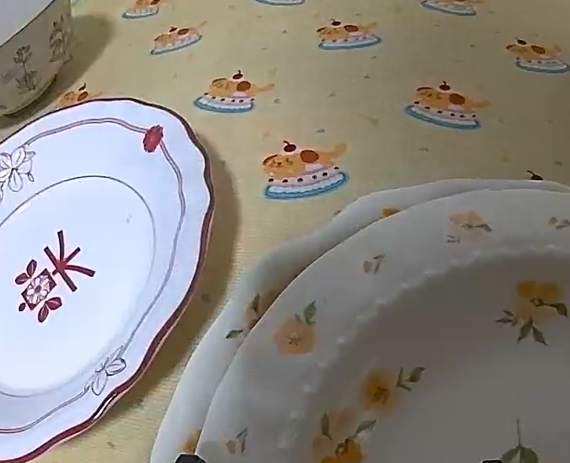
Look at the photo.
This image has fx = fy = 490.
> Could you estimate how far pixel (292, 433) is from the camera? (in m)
Roughly 0.114 metres.
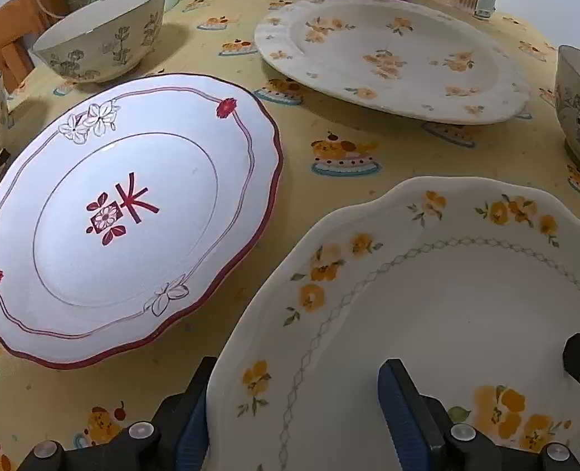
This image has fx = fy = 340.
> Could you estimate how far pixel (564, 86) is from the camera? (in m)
Roughly 0.162 metres.
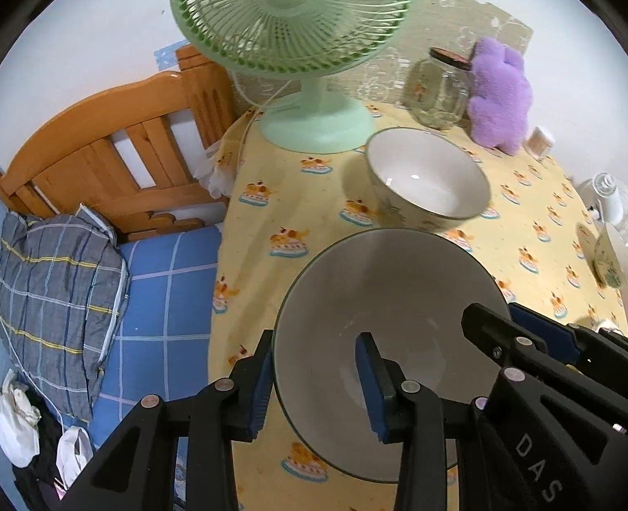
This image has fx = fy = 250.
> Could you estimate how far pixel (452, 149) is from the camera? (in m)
Roughly 0.224 metres.
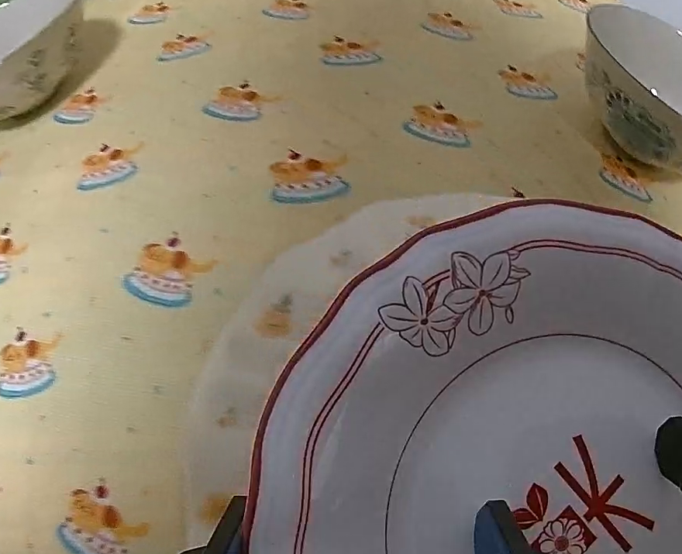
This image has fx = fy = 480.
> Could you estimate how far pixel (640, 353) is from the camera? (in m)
Roughly 0.123 metres.
